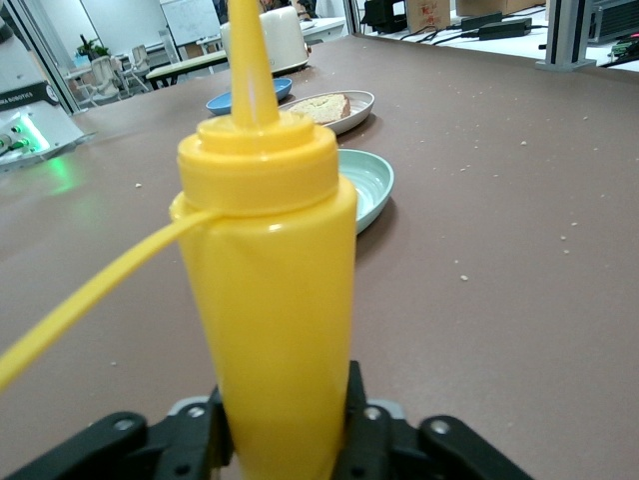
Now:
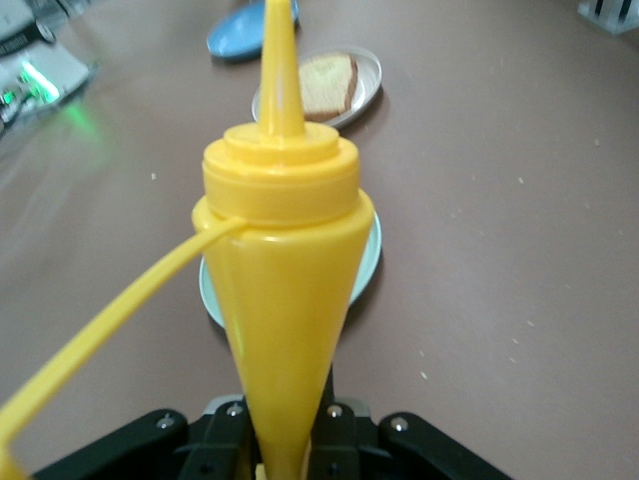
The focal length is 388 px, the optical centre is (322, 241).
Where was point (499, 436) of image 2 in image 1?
[578, 314]
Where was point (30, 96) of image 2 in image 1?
[18, 146]
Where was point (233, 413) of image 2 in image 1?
on the gripper
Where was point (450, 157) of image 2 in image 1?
[449, 139]
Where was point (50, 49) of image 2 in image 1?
[52, 107]
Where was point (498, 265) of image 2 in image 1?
[521, 192]
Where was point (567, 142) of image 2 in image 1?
[557, 120]
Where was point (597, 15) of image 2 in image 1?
[553, 64]
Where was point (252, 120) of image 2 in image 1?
hidden
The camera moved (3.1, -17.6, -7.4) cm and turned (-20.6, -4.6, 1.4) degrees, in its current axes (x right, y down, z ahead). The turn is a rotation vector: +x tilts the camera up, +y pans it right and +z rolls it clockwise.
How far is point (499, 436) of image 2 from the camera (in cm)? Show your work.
Same point in image 1: (578, 314)
Lens distortion: small
Without the rotation = (578, 314) rotated by (20.6, 4.6, -1.4) degrees = (626, 166)
Parallax in y = 166 − 436 = -270 px
Pixels from centre = 166 − 241 = -75 px
Depth = (focal length × move down − pixels from centre × move ahead) ÷ parallax = (388 × (-17.6) − (-75) × (-7.4)) ÷ (-270) = (-6828.8 − 555) ÷ (-270) = -7383.8 ÷ (-270) = 27.3 cm
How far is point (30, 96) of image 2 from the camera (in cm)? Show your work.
Same point in image 1: (18, 146)
Lens distortion: small
Without the rotation = (18, 146) rotated by (20.6, 4.6, -1.4) degrees = (17, -3)
Parallax in y = -3 − 96 = -99 px
Pixels from centre = -3 − 241 = -244 px
Depth = (focal length × move down − pixels from centre × move ahead) ÷ parallax = (388 × (-17.6) − (-244) × (-7.4)) ÷ (-99) = (-6828.8 − 1805.6) ÷ (-99) = -8634.4 ÷ (-99) = 87.2 cm
